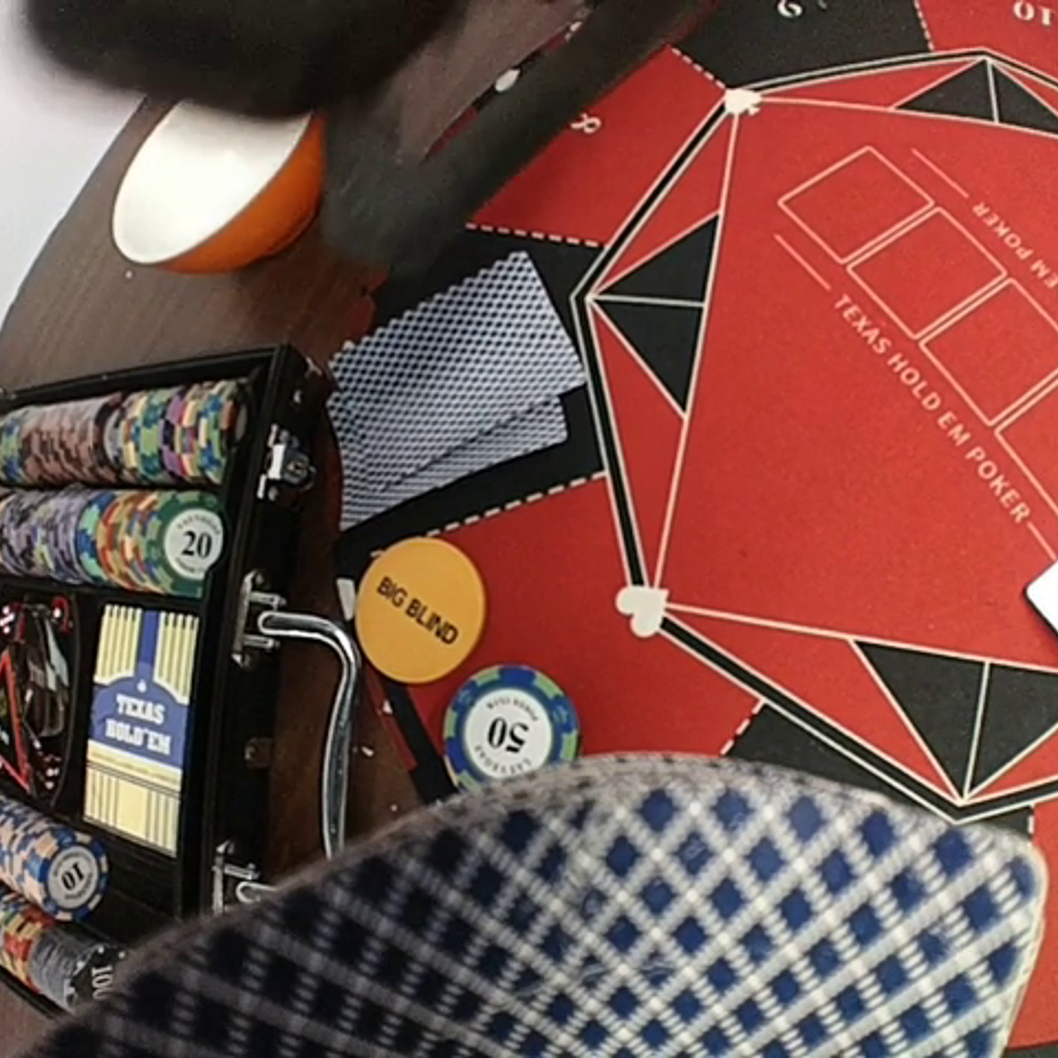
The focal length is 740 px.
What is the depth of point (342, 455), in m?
0.26
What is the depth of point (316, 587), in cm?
25.6
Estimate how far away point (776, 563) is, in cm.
21.7
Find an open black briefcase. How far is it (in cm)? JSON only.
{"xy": [287, 552], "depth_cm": 25.5}
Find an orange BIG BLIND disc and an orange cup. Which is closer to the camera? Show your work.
Orange BIG BLIND disc: at (419, 609), depth ≈ 23.8 cm
Orange cup: at (210, 188), depth ≈ 26.5 cm
Comparison: 23.8 < 26.5
Closer to the camera: orange BIG BLIND disc
